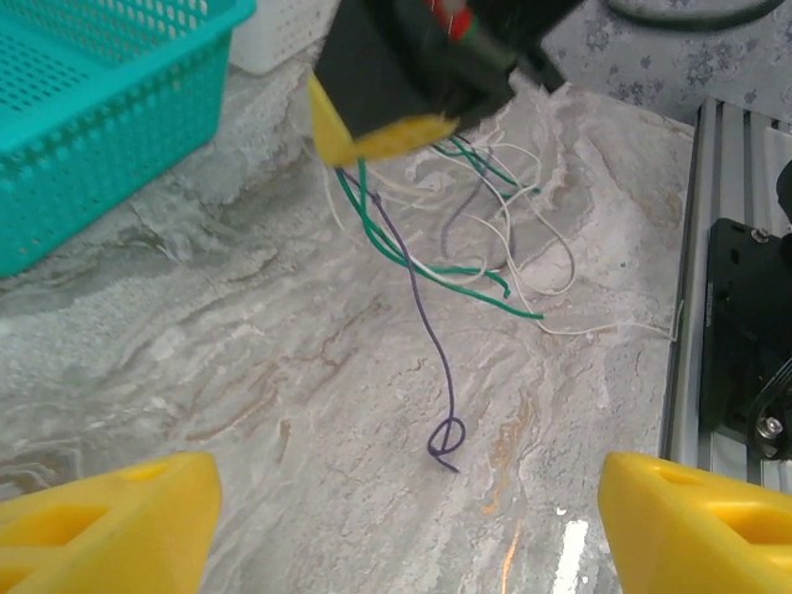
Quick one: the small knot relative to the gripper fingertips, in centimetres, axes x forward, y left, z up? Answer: 17.3, -1.7, -5.0
